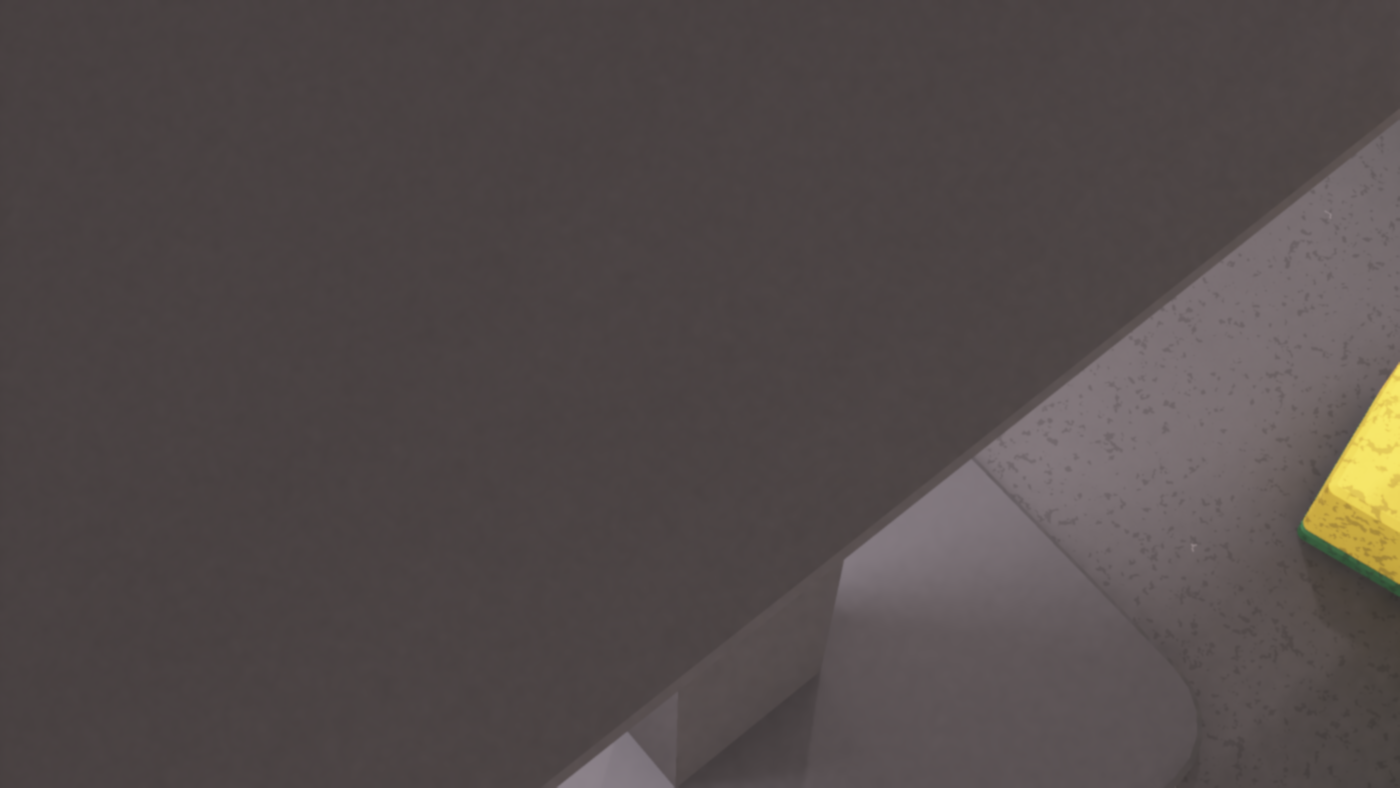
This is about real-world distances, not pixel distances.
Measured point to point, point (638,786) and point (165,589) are 348 mm apart.
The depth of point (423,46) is 217 mm.
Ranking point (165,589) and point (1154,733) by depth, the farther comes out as point (1154,733).
